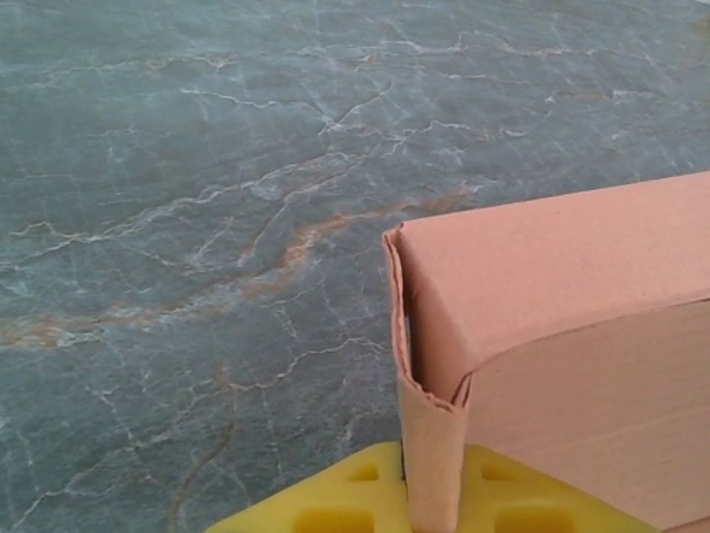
left-right and up-down from the gripper axis to the pink paper box at (617, 257)	right by 1.0 inches; up by 1.6 inches
the pink paper box at (617, 257) depth from viewpoint	3.0 inches
